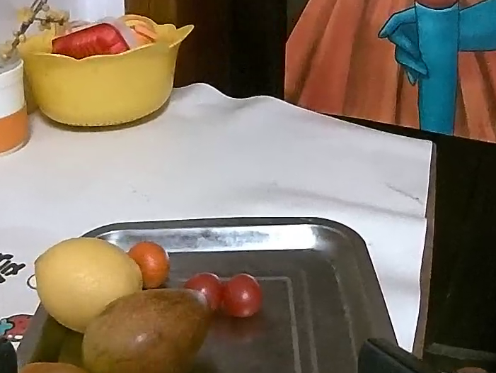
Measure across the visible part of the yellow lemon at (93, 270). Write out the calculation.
True size ≈ 5.5 cm
Opposite edges: (44, 306), (121, 250)
Size in pixels = √((121 - 44)² + (306 - 250)²) = 95 px
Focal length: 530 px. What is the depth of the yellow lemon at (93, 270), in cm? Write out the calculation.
Distance = focal length · true size / size in pixels = 530 · 5.5 / 95 = 30.7 cm
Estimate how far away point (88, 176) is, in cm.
50.1
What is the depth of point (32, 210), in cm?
44.5
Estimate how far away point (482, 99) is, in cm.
77.5
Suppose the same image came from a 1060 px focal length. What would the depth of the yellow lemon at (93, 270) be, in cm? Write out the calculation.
Distance = focal length · true size / size in pixels = 1060 · 5.5 / 95 = 61.4 cm
